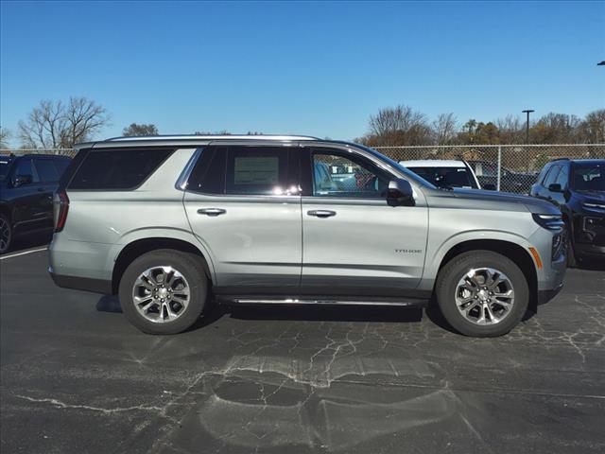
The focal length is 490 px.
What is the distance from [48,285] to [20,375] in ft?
10.8

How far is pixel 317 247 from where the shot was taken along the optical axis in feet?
14.8

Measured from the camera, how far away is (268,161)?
469 centimetres

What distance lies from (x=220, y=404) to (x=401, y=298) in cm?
201

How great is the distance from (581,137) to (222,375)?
52.5 m

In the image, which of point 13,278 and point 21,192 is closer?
point 13,278

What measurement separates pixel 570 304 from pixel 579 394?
256 cm

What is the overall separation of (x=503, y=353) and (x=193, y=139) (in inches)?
138

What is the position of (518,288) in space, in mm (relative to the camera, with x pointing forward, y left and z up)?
(4457, -1984, -569)

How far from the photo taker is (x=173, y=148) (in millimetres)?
4781

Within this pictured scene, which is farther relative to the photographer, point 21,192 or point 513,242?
point 21,192

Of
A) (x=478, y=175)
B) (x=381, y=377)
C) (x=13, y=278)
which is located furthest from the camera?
(x=478, y=175)

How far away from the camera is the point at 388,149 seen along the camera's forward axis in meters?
17.8

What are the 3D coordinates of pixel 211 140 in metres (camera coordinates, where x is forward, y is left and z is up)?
(4.81, 0.90, 0.86)

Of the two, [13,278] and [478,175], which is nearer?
[13,278]

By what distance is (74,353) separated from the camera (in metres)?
4.41

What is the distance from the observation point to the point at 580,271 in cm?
751

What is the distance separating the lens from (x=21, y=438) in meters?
3.00

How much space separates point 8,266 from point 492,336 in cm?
772

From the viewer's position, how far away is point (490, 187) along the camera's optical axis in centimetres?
857

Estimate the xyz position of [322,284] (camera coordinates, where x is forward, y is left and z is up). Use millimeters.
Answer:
(4570, -191, -539)

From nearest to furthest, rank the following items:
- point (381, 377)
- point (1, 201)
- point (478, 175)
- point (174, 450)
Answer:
1. point (174, 450)
2. point (381, 377)
3. point (1, 201)
4. point (478, 175)

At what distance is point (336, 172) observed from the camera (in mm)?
4727
